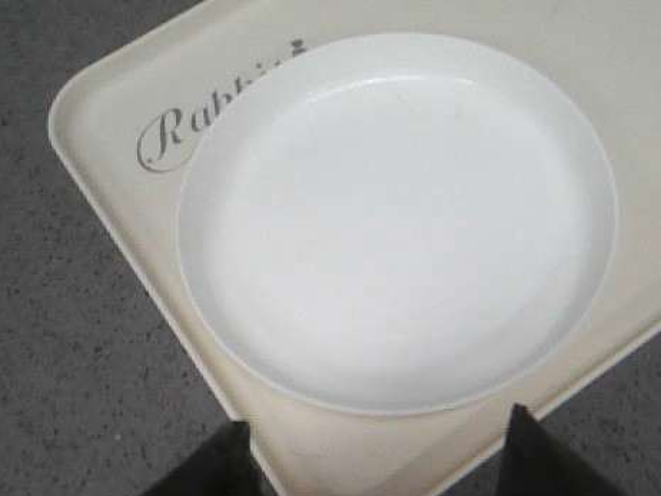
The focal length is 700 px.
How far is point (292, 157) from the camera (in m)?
0.329
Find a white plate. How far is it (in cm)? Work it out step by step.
Location: (397, 220)
Opposite edges: (178, 224), (615, 224)
Apparent size = 615 − 178 = 437 px
Real size ≈ 18.4 cm
Distance = focal length × real size ÷ apparent size = 700 × 18.4 ÷ 437 = 29.5 cm
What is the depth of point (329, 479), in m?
0.272
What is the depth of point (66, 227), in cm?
32.9
